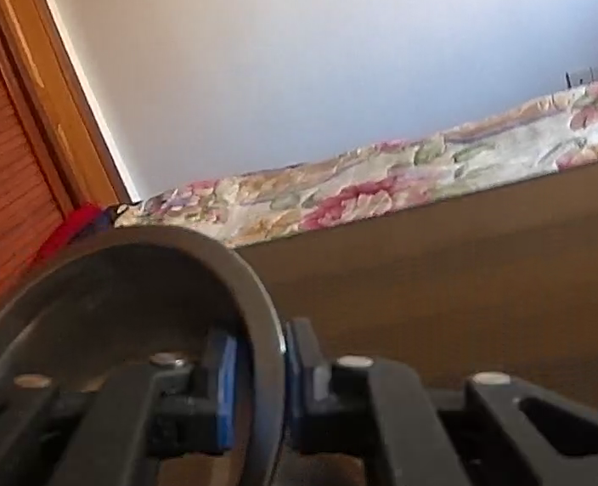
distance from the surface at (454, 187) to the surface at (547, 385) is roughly ninety-four centimetres
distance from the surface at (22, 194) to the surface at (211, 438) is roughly one hundred forty-two centimetres
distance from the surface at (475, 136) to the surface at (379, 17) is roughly eighty-nine centimetres
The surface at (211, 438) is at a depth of ten centimetres.
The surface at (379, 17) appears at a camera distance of two hundred six centimetres.
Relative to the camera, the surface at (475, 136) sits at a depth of one hundred thirty-six centimetres.
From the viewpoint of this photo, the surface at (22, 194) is one hundred thirty-seven centimetres away.
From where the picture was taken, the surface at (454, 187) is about one hundred seventeen centimetres away.
